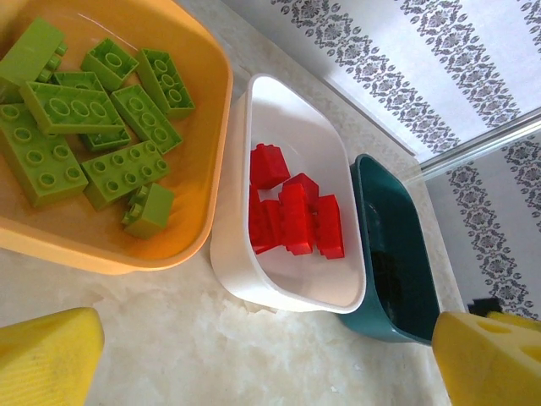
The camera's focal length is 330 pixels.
How long is the lime green legos at [75, 128] in actual size? Give it in inches. Digits only.

2.4

which one is more distant the red legos at [296, 219] or the lime green legos at [75, 128]

red legos

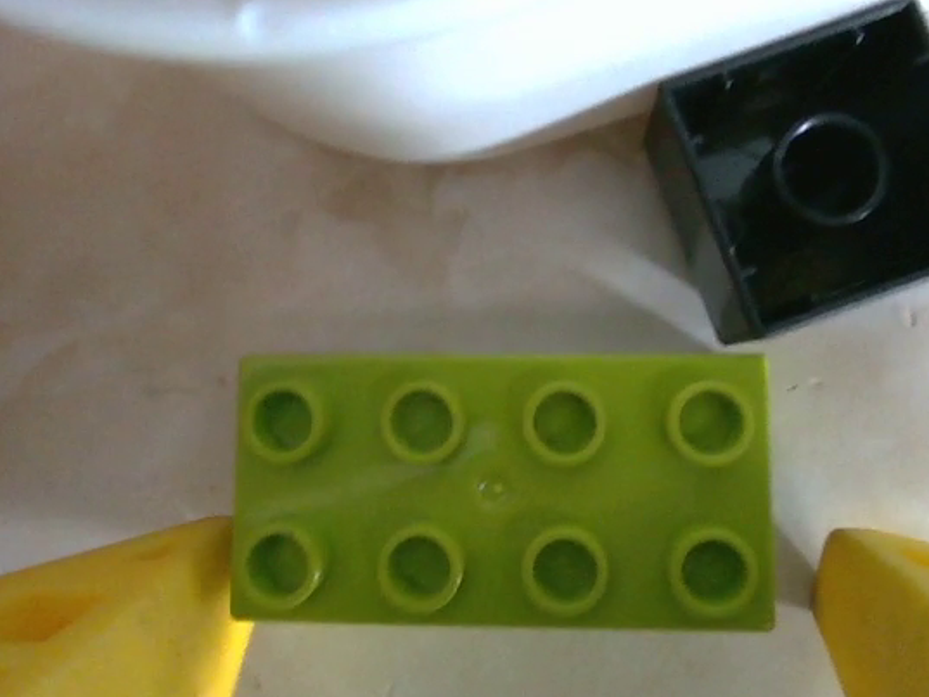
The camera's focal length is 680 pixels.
How long is the lime green lego at [504, 495] in actual size? Give it in inches. Digits only.

2.4

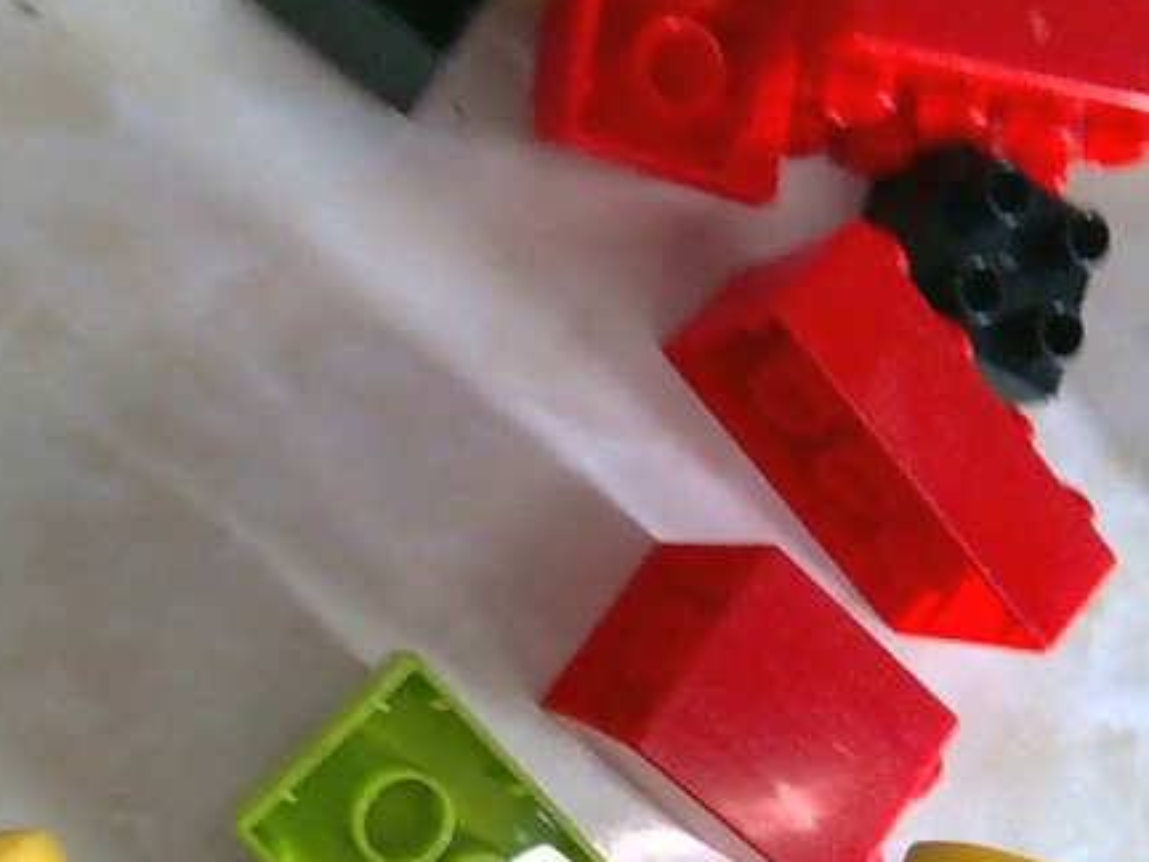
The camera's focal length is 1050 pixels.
How long is the red brick at [748, 719] in actual size? Give it in inches. Digits only.

1.9

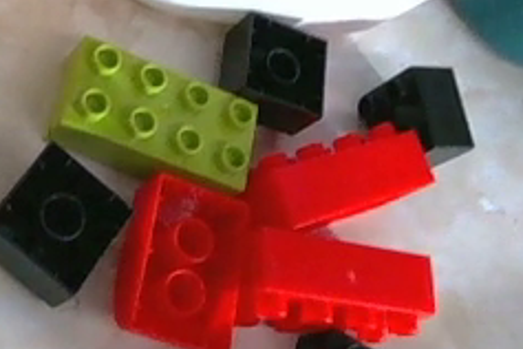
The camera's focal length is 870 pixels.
How long is the green brick at [157, 113] in actual size? Give it in inches. Digits only.

2.6

